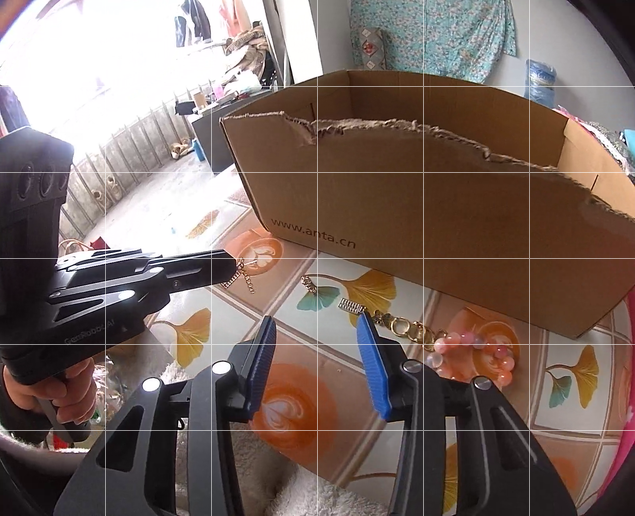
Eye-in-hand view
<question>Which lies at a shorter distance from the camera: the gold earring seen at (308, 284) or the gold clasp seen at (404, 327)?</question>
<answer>gold clasp</answer>
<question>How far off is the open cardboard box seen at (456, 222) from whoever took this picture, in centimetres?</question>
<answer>10.7</answer>
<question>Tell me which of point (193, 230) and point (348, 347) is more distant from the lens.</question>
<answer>point (193, 230)</answer>
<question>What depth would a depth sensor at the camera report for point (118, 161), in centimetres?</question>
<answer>151.6</answer>
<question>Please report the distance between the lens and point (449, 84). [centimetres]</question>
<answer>19.4</answer>
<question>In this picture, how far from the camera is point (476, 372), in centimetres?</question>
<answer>11.4</answer>
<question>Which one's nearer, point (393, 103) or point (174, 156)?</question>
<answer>point (393, 103)</answer>
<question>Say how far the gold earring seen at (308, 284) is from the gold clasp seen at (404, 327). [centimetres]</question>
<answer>7.5</answer>
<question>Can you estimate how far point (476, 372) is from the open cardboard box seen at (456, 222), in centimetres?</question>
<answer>9.2</answer>
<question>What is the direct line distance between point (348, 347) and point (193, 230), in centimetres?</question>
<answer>20.9</answer>
